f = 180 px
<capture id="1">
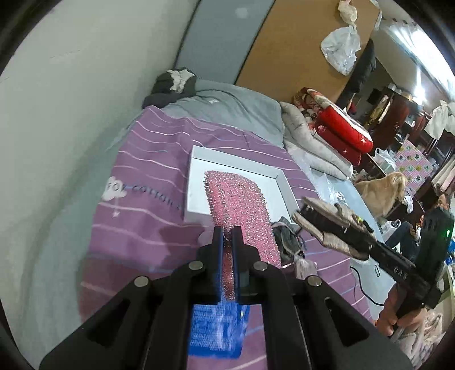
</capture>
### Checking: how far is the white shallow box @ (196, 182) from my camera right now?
360 millimetres

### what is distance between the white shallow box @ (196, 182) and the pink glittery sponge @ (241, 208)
217 millimetres

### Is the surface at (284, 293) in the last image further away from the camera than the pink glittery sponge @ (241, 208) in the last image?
Nope

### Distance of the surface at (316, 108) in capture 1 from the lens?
821 millimetres

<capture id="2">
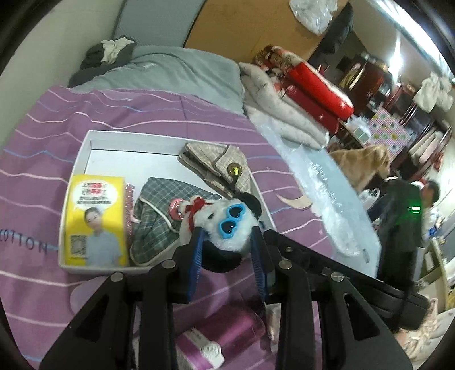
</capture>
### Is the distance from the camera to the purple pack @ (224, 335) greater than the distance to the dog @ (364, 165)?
Nope

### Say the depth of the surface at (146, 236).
163 millimetres

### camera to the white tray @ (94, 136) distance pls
204 millimetres

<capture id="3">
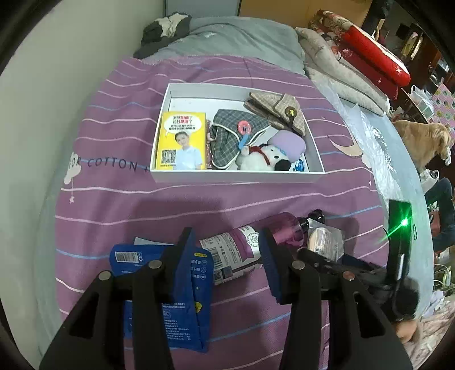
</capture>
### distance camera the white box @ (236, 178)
245 millimetres

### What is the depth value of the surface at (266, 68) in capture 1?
947 millimetres

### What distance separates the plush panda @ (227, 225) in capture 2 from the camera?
109 millimetres

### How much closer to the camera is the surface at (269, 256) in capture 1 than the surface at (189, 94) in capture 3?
173 millimetres

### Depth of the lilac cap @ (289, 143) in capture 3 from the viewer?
286 millimetres

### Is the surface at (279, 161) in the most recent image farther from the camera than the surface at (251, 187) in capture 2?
Nope

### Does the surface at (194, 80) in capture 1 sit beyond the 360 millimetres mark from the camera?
Yep

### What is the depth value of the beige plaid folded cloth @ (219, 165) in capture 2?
265 millimetres

